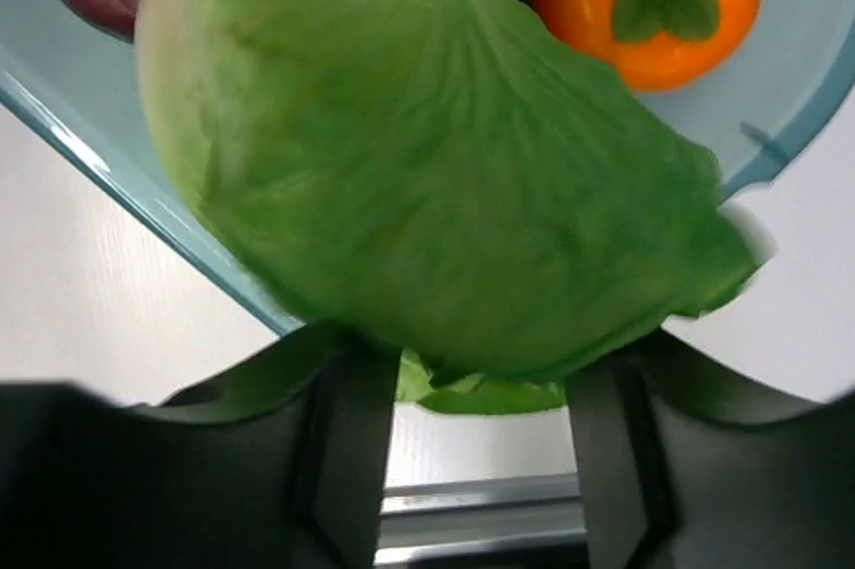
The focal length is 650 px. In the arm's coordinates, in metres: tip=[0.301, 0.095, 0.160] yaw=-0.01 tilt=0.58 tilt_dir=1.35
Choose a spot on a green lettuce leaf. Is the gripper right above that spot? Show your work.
Green lettuce leaf: at (430, 169)
Where the gripper would land: (478, 275)
Offset right in the image ≈ -0.011 m
Offset up in the image ≈ 0.035 m
Image right, in the arm's axes = (cos(yaw), sin(yaw)) = (cos(-0.01), sin(-0.01)) = (1.000, -0.010)
Image up, in the arm's axes = (-sin(yaw), cos(yaw)) = (0.010, 1.000)
Move = offset right × image right + offset up × image up = -0.011 × (1.000, -0.010) + 0.035 × (0.010, 1.000) = (-0.011, 0.035) m
New position = tip + move = (0.301, 0.095) + (-0.011, 0.035) = (0.290, 0.130) m
Distance to move = √((-0.011)² + 0.035²) = 0.037 m
Lined up (within 0.02 m)? 0.037 ≥ 0.02, so no
